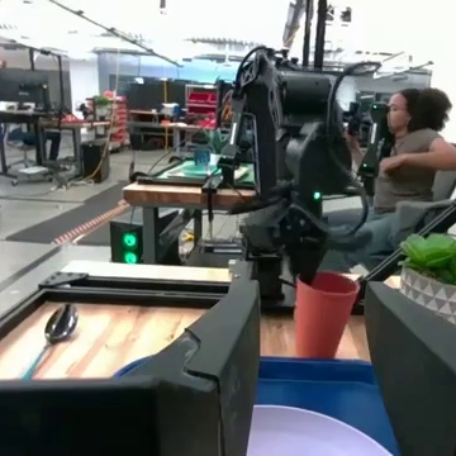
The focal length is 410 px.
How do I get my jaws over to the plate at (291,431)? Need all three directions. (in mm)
left by 5, then down by 257, then forward by 206
